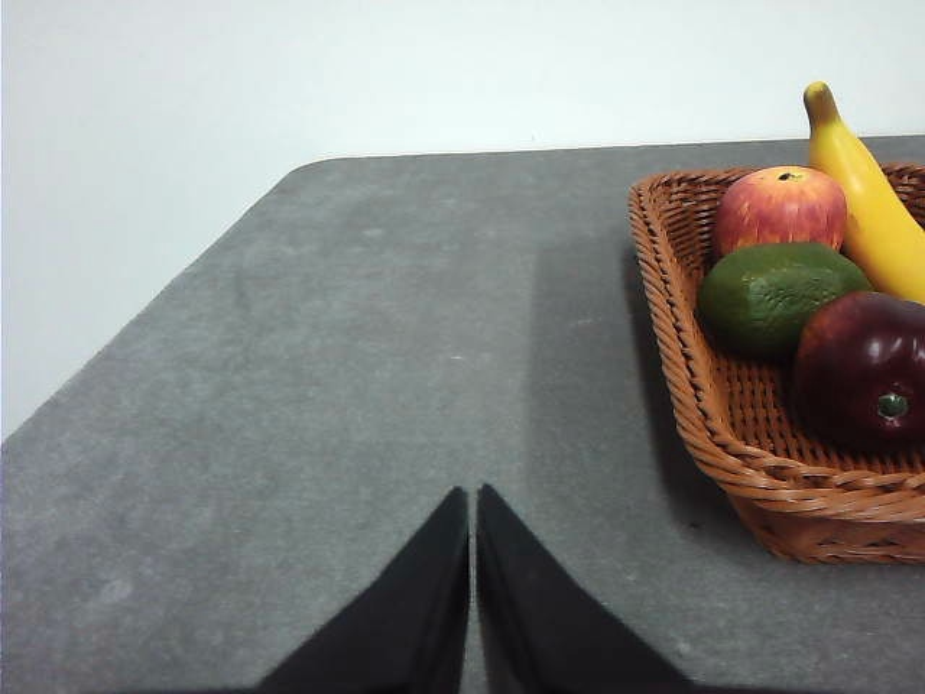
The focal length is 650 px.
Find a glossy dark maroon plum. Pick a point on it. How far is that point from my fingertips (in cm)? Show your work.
Where the fingertips would meet: at (478, 505), depth ~ 12.3 cm
Glossy dark maroon plum: at (859, 367), depth ~ 25.5 cm
Ahead = object depth - fingertip depth = 25.5 - 12.3 = 13.2 cm
Right of the fingertips ~ 14.8 cm
Down from the fingertips ~ -2.2 cm
Total distance = sqrt(ahead**2 + right**2 + down**2) = sqrt(13.2**2 + 14.8**2 + (-2.2)**2) = 20.0 cm
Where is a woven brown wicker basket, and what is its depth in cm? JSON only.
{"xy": [817, 502], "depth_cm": 19.9}
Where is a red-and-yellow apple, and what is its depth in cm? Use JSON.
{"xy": [778, 203], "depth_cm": 34.8}
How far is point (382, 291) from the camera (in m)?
0.455
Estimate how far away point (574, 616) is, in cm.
7.9
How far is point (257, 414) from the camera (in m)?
0.346
